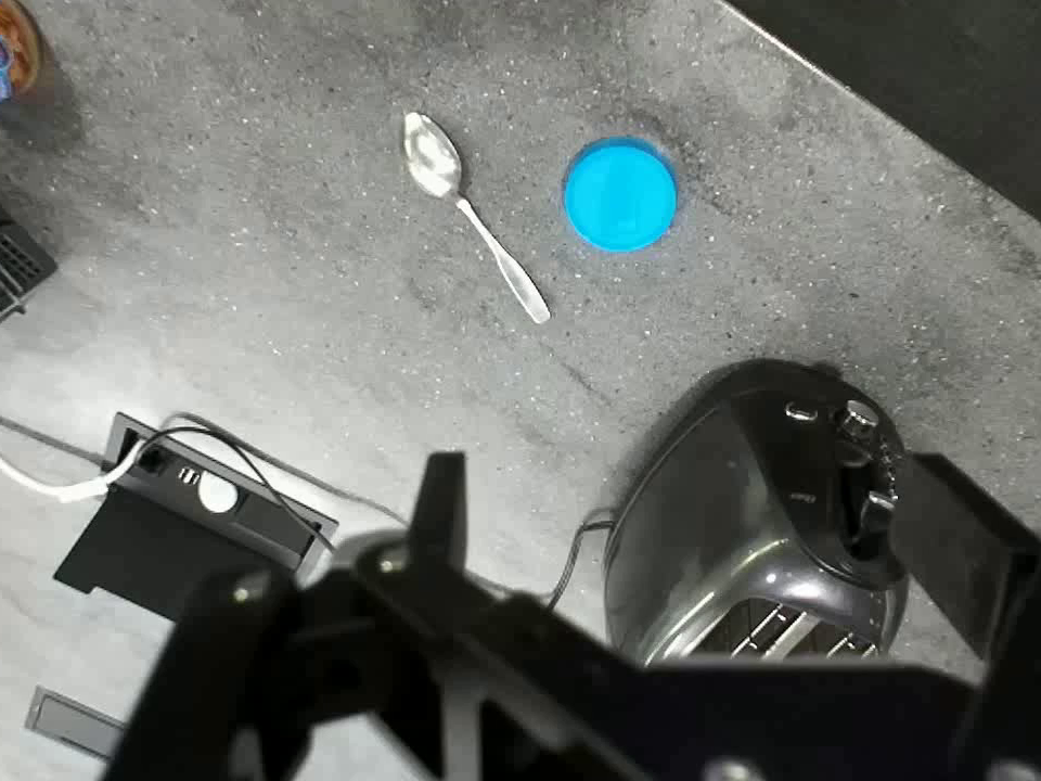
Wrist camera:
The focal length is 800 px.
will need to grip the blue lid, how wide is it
About 7.2 cm
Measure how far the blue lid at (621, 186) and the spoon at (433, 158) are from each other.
About 12.8 cm
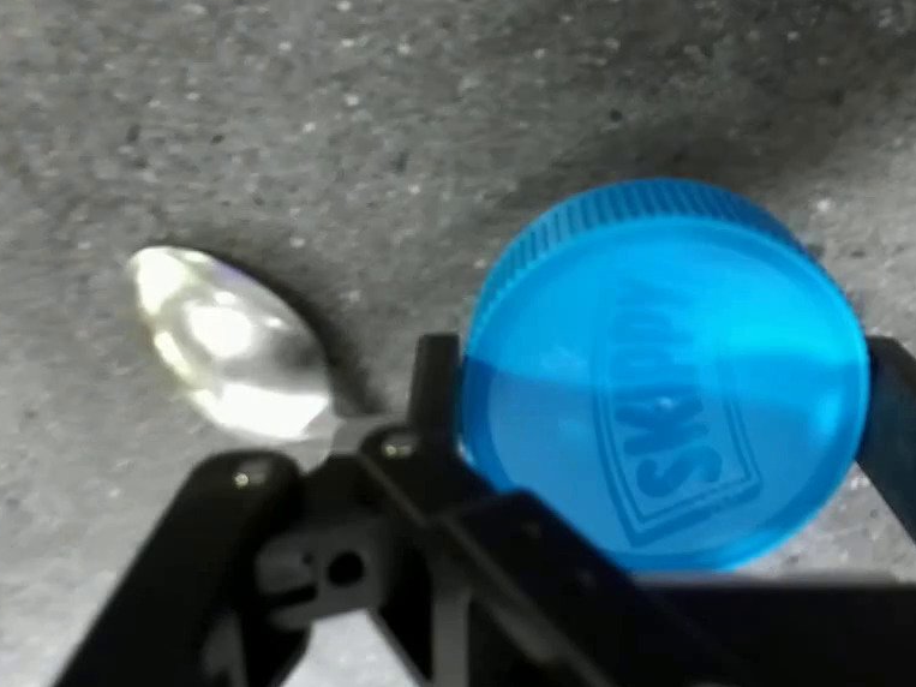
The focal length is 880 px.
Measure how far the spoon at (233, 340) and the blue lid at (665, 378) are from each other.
About 10.1 cm
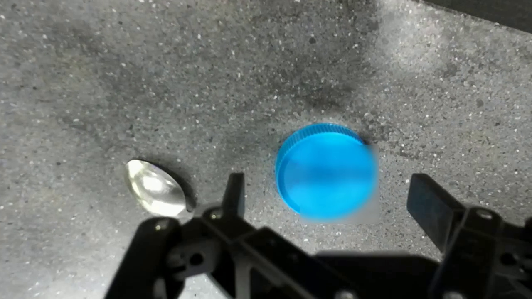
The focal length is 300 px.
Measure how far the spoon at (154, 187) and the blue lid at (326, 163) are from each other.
About 13.1 cm
